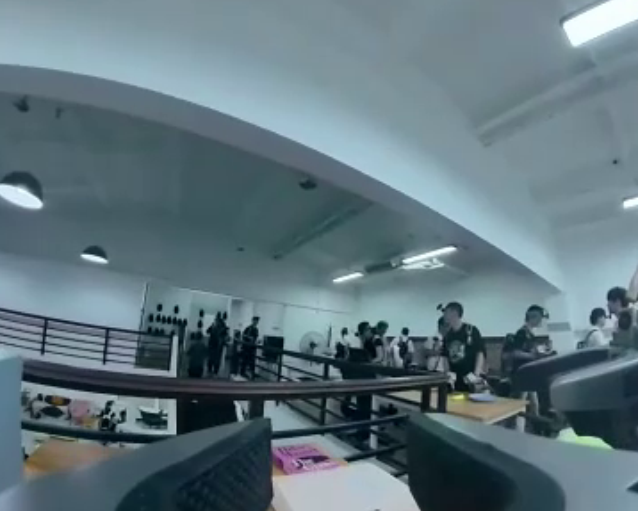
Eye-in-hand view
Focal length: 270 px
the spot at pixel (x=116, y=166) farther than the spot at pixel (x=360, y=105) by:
1.95m
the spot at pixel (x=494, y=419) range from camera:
1.37m
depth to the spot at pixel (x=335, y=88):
1.62m
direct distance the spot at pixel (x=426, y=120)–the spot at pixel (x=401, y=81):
0.40m
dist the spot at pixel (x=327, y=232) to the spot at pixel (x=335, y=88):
3.52m
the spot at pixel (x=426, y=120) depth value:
2.12m
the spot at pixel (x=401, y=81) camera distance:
2.07m
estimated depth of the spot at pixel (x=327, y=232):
5.08m
